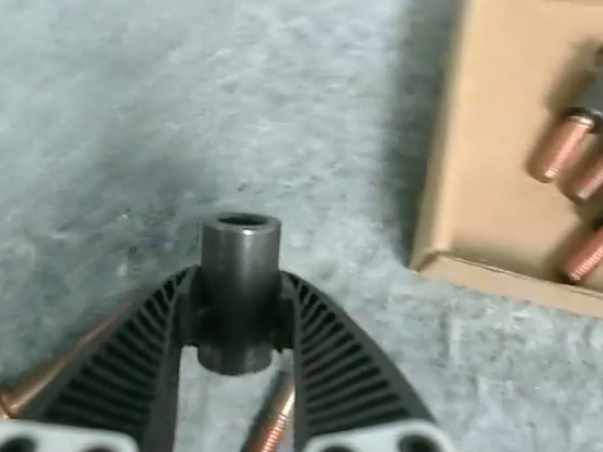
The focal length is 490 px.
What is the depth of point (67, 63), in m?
0.256
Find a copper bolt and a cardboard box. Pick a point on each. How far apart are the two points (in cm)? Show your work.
Copper bolt: at (567, 136), depth ≈ 20.9 cm
Cardboard box: at (497, 229), depth ≈ 20.7 cm
Difference across the image ≈ 5.0 cm
Depth difference = 20.9 − 20.7 = 0.2 cm
Total distance = √(difference across the image² + depth difference²) = √(5.0² + 0.2²) = 5.0 cm
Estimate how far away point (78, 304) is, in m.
0.213
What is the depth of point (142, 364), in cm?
9.1
